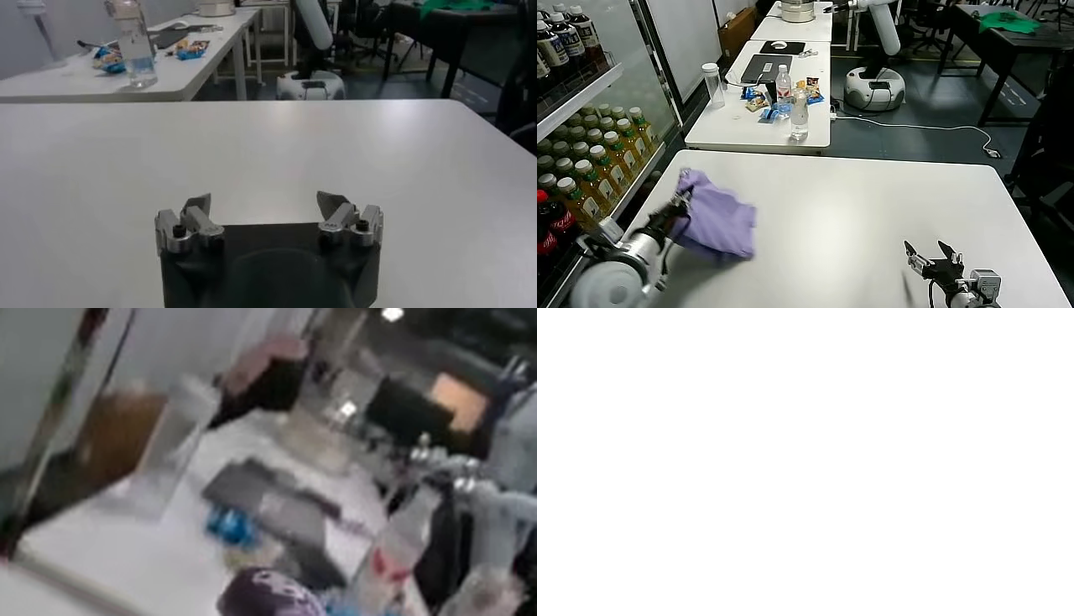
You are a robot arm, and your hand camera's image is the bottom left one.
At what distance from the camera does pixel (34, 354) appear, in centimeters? 224.1
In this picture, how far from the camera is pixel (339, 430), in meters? 2.218
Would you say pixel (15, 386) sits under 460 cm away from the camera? Yes
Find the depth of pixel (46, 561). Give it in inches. 25.3
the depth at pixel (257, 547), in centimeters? 95.2
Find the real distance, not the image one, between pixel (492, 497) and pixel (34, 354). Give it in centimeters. 154.7
